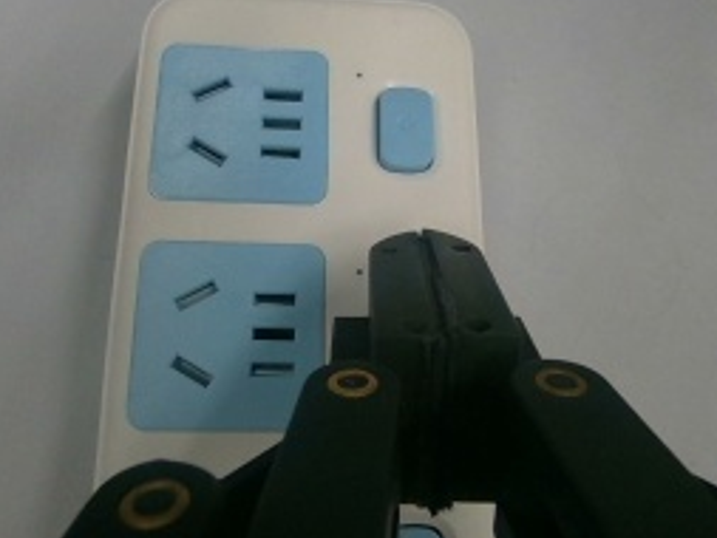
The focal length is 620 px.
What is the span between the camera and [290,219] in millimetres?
122

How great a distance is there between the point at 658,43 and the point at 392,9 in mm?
88

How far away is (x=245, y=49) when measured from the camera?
129mm

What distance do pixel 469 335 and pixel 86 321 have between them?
0.103 m

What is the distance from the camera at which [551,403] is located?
0.066 metres

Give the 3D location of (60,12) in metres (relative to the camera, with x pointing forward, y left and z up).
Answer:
(0.160, 0.079, 0.068)

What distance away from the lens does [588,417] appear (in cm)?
6.4

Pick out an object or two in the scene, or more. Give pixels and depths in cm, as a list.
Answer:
- strip (307,18): 13.2 cm

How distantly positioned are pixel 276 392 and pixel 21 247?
0.078 metres

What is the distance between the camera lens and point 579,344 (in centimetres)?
15.1

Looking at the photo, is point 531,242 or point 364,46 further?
point 531,242

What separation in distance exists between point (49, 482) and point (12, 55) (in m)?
0.106

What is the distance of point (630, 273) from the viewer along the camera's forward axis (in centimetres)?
15.6

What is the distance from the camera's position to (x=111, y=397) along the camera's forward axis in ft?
0.370

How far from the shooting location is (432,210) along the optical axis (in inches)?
4.91

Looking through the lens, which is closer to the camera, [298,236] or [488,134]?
[298,236]

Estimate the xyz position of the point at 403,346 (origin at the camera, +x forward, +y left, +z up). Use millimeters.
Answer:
(77, -6, -10)
